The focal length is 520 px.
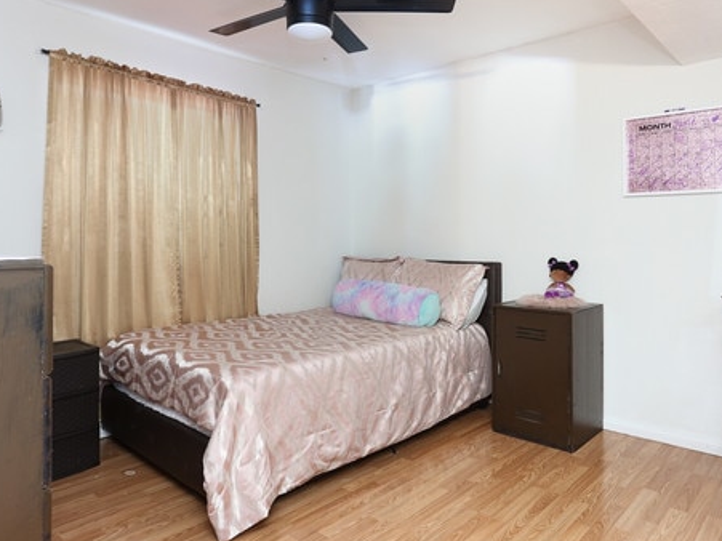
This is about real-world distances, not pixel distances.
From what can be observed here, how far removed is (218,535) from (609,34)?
3313 mm

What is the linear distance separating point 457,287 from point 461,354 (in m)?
0.46

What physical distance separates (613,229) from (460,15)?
1.57m

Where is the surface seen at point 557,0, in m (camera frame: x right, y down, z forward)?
(1.07, -1.46, 2.68)

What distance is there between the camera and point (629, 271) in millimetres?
2980

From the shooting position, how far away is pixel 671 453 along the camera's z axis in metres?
2.72

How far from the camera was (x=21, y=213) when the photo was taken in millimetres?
2981

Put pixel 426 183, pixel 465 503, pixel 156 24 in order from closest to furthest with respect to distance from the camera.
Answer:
pixel 465 503 < pixel 156 24 < pixel 426 183

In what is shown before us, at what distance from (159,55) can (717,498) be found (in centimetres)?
395

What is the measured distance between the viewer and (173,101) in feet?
11.3

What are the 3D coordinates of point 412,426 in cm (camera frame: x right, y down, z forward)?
(29, 86, 288)

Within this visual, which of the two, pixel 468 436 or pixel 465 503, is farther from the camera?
pixel 468 436

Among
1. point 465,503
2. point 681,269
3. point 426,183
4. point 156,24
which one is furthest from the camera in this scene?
point 426,183

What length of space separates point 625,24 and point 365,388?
2.57m

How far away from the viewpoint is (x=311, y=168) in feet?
14.1

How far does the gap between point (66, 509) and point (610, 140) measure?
3.40 meters

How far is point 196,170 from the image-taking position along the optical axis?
140 inches

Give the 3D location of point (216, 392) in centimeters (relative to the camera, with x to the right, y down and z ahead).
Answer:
(-58, 50, 222)

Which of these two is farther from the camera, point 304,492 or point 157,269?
point 157,269

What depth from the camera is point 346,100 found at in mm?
4554

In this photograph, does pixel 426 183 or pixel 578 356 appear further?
pixel 426 183

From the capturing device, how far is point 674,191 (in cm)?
277

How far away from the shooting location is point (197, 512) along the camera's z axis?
93.0 inches
